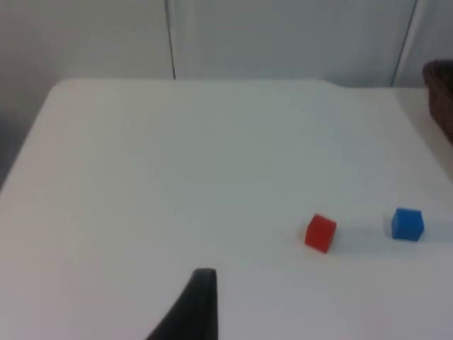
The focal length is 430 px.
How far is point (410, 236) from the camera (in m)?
0.54
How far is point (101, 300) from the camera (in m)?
0.48
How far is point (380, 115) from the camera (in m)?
0.73
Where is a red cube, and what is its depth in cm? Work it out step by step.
Pixel: (320, 233)
Opposite edges: (313, 248), (326, 217)
Span in the image = √((326 − 313)² + (248 − 217)²) = 34 px
Actual span ≈ 4.0 cm
Depth = focal length × actual span / span in the image = 430 × 4.0 / 34 = 50.6 cm
